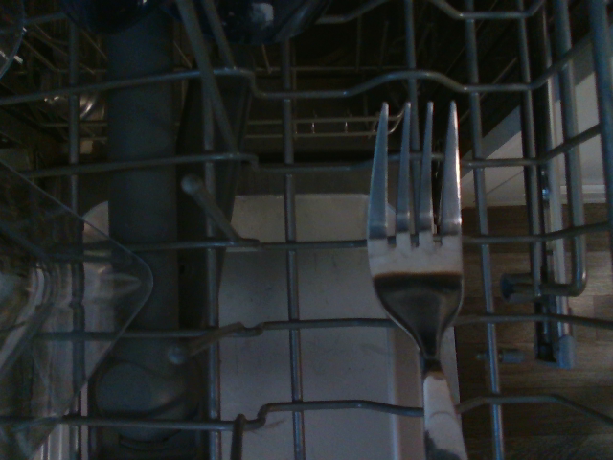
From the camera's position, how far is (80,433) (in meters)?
0.22

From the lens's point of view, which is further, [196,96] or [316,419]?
[316,419]

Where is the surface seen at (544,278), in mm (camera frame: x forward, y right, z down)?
(254, 103, 23)

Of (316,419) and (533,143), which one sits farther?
(316,419)

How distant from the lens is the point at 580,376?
2.831ft

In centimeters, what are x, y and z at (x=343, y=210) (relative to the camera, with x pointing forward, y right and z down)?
(63.6, 3.9, -1.5)

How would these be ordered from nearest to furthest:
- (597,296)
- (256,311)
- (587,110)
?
(587,110) → (256,311) → (597,296)

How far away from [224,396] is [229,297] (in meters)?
0.10

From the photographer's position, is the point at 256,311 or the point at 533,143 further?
the point at 256,311

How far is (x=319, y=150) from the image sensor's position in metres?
0.62

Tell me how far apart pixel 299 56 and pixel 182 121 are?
331 mm

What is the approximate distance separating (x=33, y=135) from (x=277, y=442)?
365mm

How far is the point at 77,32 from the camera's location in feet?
0.76

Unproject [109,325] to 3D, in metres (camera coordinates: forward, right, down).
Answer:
(0.201, -0.068, 0.035)

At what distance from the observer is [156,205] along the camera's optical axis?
232 millimetres

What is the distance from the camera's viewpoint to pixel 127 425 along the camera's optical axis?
20.1 cm

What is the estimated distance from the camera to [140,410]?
0.673 feet

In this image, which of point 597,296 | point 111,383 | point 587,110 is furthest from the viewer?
point 597,296

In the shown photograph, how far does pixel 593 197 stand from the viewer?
2.695ft

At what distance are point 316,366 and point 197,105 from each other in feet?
1.31

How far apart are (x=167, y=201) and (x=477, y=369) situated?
0.74 meters

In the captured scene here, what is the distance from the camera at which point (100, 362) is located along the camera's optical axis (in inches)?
8.20

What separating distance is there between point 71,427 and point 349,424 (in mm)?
398
